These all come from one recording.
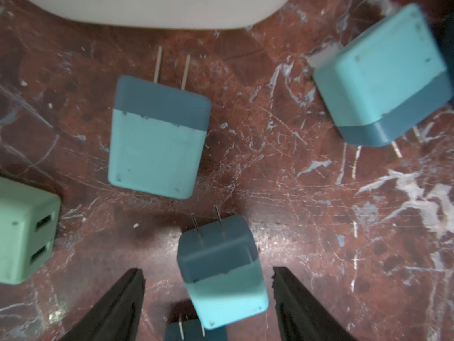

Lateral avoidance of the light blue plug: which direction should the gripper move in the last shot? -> right
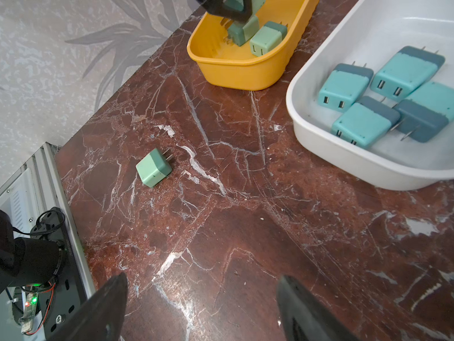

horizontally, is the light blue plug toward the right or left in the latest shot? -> right
